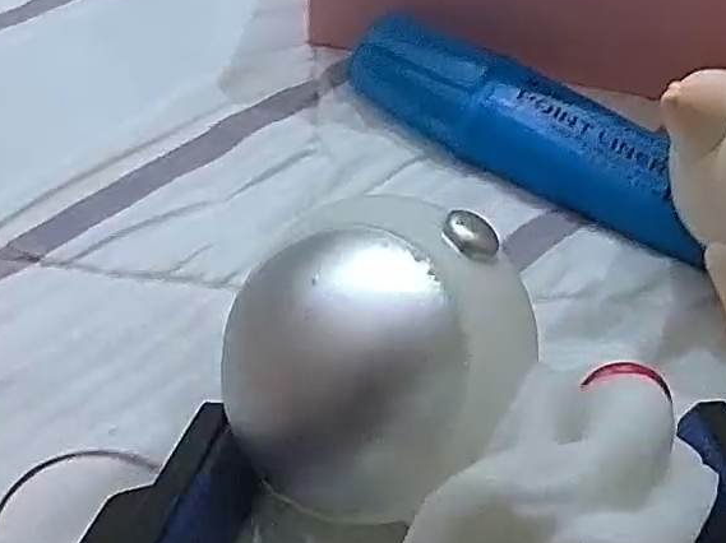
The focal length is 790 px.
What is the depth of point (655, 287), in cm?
14.8
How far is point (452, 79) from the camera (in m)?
0.159
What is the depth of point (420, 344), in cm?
9.0
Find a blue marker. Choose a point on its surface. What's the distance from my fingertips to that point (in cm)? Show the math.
Where the fingertips would meet: pixel (455, 417), depth ≈ 13.1 cm
Blue marker: pixel (493, 112), depth ≈ 15.6 cm
Ahead = object depth - fingertip depth = 15.6 - 13.1 = 2.5 cm
Right of the fingertips ≈ 0.7 cm
Down from the fingertips ≈ -5.5 cm
Straight-line distance = sqrt(ahead^2 + right^2 + down^2) = sqrt(2.5^2 + 0.7^2 + (-5.5)^2) = 6.1 cm
